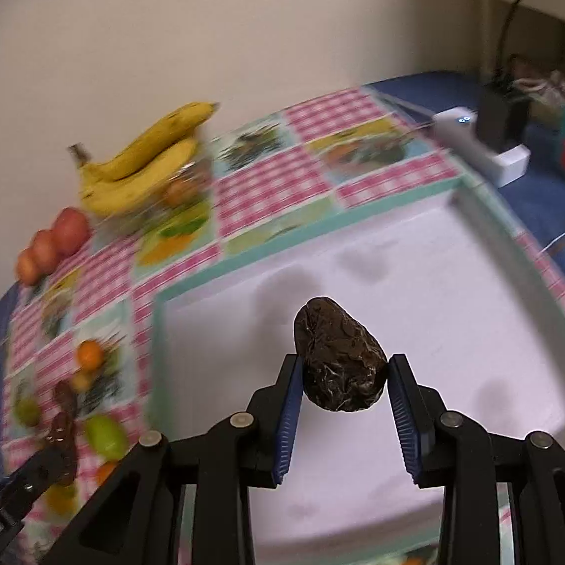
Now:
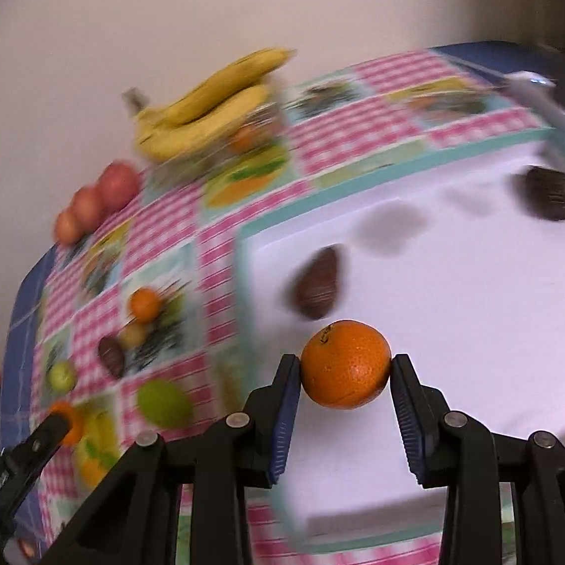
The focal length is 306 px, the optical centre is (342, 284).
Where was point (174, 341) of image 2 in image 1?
[113, 390]
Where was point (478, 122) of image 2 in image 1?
[391, 173]
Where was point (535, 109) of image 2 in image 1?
[457, 152]
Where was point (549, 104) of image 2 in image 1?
[473, 146]
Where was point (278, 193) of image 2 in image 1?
[196, 255]
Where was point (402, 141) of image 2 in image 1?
[310, 199]
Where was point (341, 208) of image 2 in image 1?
[245, 274]
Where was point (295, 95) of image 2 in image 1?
[229, 142]
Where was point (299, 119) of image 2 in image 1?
[227, 170]
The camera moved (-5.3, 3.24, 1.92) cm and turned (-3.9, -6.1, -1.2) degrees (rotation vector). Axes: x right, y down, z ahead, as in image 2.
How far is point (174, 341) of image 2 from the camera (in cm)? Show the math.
Match in image 1: (113, 390)
Lens distortion: too large to triangulate
Depth by eye ≈ 22.8 cm
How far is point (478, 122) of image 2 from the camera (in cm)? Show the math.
Match in image 1: (391, 173)
Lens distortion: too large to triangulate
Depth by eye ≈ 24.5 cm
